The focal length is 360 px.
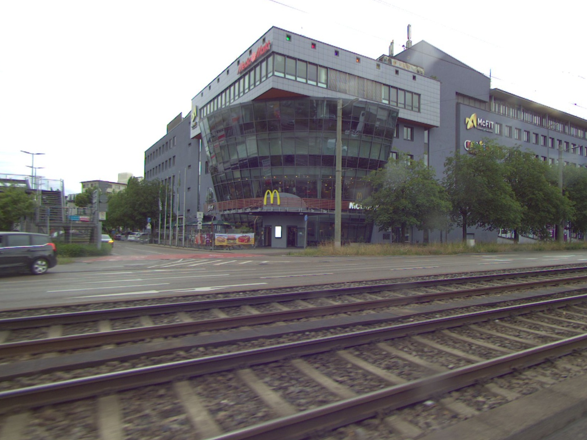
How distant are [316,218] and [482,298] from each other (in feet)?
111

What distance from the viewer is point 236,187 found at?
49.3 m

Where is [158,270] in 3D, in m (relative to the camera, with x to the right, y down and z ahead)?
(-5.11, 1.82, 13.73)

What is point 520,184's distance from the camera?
37742 mm

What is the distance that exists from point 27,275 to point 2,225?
13.3 metres

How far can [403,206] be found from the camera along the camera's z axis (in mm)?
31744

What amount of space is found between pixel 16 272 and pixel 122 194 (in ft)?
141

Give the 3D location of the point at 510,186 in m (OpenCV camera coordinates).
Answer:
(23.15, -3.50, 38.77)

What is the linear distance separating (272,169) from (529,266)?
98.8ft

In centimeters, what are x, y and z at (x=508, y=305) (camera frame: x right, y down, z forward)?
(392, 150, 663)

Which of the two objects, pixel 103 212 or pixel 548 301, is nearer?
pixel 548 301

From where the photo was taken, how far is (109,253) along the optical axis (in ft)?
77.0

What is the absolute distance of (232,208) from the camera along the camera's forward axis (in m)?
39.4

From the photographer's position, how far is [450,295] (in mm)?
7915

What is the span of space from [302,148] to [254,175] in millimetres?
6601

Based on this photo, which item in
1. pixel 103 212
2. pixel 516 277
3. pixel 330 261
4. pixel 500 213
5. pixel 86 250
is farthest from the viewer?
pixel 500 213

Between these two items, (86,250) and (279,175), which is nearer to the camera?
(86,250)

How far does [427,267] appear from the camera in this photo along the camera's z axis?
552 inches

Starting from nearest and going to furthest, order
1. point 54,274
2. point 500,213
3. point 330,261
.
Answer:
point 54,274 → point 330,261 → point 500,213

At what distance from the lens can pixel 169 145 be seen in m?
68.7

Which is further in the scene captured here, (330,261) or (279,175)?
(279,175)

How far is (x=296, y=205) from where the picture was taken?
39065 mm

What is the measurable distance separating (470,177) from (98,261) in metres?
29.7
